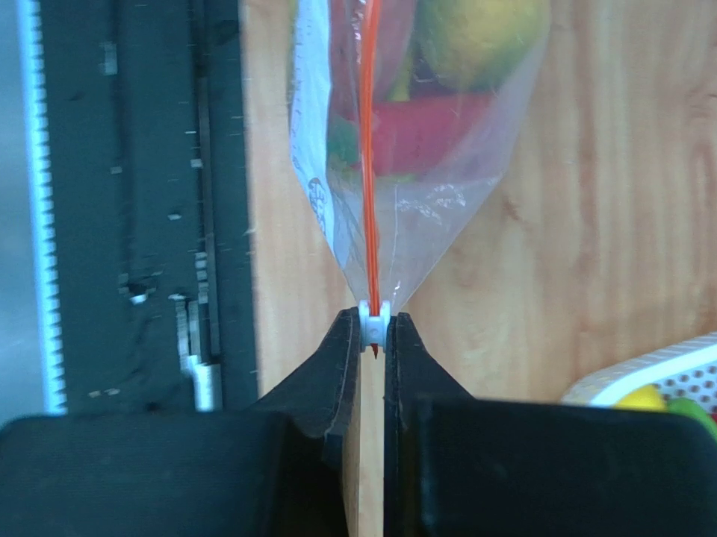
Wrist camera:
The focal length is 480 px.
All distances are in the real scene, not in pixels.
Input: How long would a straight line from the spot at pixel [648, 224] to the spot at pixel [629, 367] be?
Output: About 12.2 centimeters
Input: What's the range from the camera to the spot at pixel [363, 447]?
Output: About 38.7 centimeters
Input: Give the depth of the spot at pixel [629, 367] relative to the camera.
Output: About 32.8 centimeters
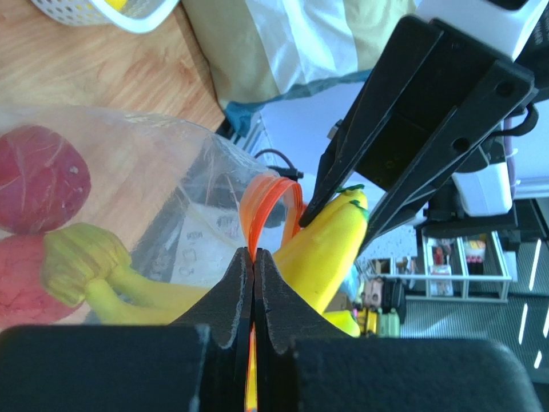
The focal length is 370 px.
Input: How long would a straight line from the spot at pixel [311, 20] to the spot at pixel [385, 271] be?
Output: About 409.8 centimeters
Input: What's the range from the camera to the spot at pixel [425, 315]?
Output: About 412.0 centimeters
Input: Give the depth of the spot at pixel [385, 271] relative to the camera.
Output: About 432.9 centimeters
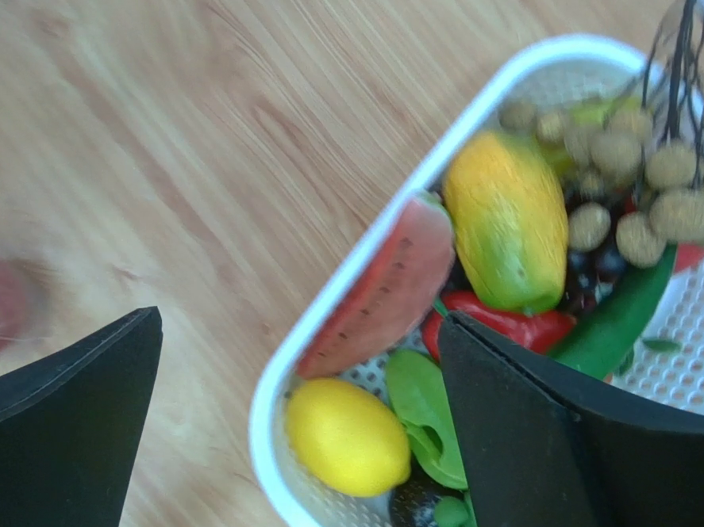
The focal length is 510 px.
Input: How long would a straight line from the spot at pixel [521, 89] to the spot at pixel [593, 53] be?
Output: About 4.4 centimeters
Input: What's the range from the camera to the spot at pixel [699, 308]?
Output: About 39.2 centimeters
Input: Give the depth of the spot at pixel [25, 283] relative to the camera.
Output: About 34.3 centimeters
